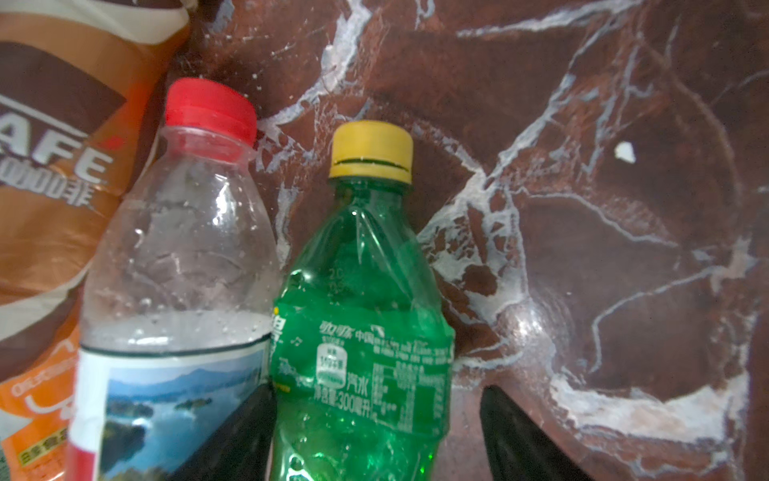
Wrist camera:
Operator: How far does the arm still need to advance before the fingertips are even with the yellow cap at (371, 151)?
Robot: 0.031m
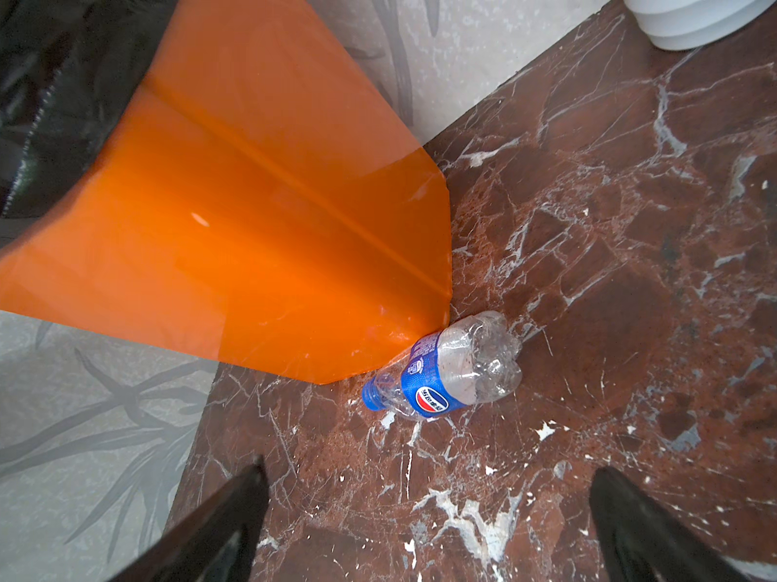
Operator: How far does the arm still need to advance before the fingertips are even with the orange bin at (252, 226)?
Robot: 0.123m
